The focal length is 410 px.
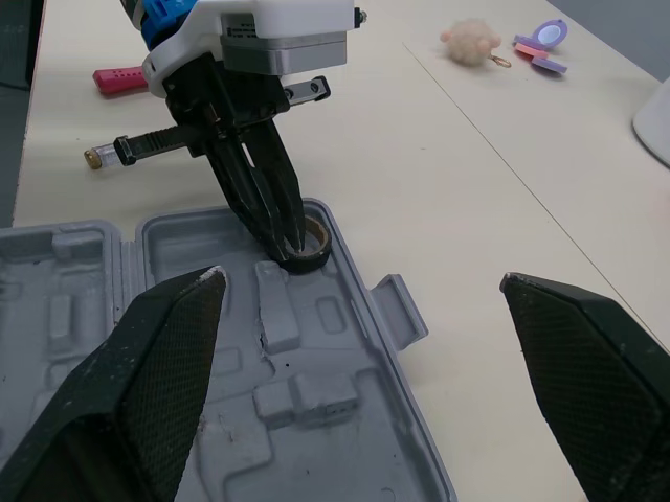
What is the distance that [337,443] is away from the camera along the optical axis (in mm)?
190

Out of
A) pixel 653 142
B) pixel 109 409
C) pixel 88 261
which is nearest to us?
pixel 109 409

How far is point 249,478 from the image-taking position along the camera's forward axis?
0.572 ft

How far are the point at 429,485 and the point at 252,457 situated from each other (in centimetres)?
8.1

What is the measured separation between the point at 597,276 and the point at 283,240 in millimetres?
251

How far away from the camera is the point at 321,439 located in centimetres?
19.0

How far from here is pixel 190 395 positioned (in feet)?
0.255

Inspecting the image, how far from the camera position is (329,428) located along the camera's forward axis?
0.194 meters

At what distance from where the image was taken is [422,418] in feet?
0.639

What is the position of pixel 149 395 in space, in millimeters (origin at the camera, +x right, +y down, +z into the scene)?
(-28, 22, 62)

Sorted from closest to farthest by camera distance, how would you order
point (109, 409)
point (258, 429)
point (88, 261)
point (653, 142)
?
point (109, 409), point (258, 429), point (88, 261), point (653, 142)

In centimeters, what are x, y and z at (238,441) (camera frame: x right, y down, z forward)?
(-4.4, 8.6, 18.3)

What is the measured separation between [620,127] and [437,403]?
0.465m

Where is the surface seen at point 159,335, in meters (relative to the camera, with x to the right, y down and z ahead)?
(-0.029, 0.014, 0.066)

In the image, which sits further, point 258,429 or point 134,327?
point 258,429

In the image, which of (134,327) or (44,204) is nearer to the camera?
(134,327)

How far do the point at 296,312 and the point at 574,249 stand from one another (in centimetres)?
24.4

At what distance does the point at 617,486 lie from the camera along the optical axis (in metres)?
0.064

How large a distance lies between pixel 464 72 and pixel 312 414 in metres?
0.461

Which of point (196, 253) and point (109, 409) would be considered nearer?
point (109, 409)

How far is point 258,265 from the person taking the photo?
0.800 ft

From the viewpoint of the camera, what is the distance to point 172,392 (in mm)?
69
